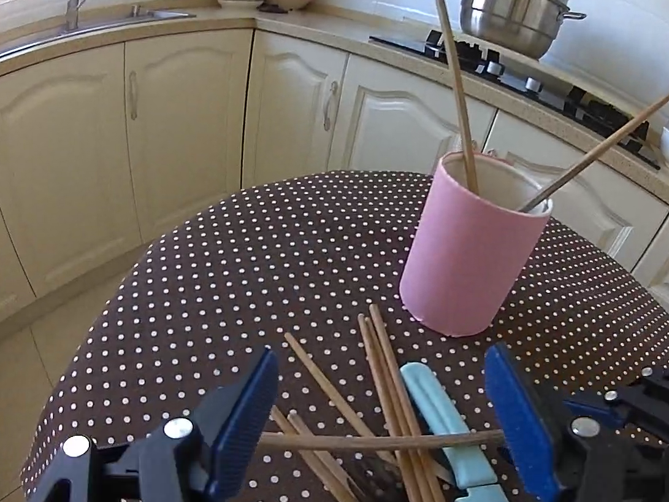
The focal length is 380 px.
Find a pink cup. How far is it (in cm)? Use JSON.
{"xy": [472, 250], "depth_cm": 22.7}
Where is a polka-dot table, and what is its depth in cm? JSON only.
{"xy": [254, 245], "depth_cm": 29.9}
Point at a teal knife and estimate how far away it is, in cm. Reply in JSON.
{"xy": [462, 451], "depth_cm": 18.9}
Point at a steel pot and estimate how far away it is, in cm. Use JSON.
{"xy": [517, 5], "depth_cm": 74.6}
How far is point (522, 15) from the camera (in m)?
0.761
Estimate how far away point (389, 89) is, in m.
0.835
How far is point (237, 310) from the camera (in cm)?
24.5
